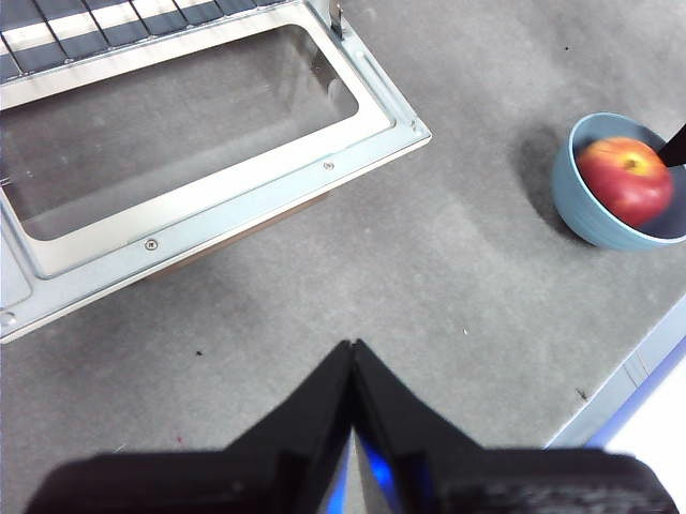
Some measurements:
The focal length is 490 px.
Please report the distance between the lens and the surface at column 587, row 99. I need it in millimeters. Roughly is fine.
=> 486 millimetres.
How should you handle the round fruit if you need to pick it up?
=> Grip it gently around its sides so it doesn't bruise or slip.
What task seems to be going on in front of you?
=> It looks like a pick-and-place task with a piece of fruit, though the exact goal isn't clear.
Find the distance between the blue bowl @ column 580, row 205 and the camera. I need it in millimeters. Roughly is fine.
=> 371 millimetres.
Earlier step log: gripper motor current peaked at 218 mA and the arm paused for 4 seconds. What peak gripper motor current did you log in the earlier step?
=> The gripper motor current peaked at 218 mA.
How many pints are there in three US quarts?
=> Six pints
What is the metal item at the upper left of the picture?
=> A metal frame with a rectangular opening
